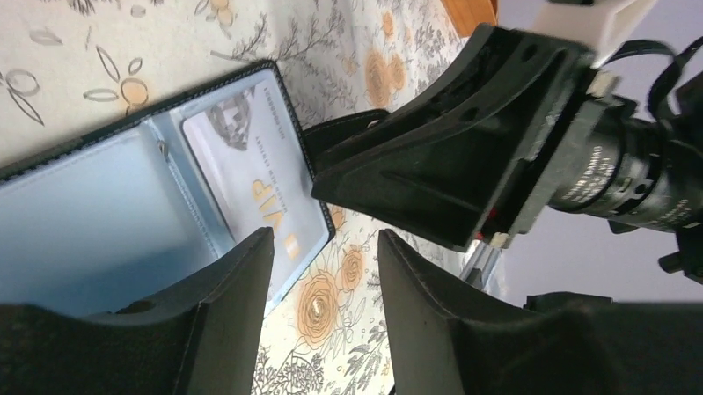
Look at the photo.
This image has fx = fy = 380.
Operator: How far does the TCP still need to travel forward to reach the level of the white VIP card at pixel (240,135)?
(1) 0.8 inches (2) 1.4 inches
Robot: 2
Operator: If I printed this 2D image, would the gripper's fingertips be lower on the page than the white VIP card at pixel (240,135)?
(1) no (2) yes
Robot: 2
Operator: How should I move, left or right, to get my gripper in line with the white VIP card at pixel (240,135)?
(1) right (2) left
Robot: 2
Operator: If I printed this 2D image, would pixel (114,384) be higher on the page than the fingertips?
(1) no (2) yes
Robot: 1
